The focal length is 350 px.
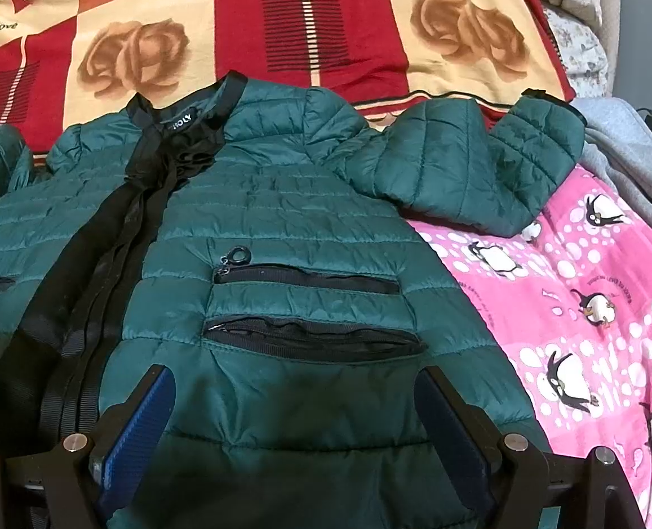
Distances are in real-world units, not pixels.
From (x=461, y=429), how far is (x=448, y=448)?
1.0 centimetres

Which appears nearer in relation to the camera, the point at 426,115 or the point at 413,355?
the point at 413,355

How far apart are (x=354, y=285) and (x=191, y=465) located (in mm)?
133

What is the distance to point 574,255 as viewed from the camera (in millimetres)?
297

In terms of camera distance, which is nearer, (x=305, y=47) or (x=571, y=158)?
(x=571, y=158)

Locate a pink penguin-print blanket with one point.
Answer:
(625, 328)

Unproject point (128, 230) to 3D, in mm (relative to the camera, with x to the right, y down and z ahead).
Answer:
(-147, -27, 231)

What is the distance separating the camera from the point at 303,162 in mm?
400

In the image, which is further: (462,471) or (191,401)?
(191,401)

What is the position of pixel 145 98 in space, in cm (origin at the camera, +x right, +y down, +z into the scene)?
(-25.5, -24.6, 41.6)

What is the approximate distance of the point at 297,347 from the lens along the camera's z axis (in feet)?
0.542

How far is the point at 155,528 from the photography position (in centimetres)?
9.0

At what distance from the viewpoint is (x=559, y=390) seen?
182mm

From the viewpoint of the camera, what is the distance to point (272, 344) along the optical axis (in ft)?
0.539

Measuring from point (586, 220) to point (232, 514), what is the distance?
39.3 centimetres

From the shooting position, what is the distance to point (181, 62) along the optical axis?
41.0cm

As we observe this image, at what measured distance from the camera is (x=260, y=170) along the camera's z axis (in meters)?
0.366

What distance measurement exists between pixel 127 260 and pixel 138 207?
0.254 feet
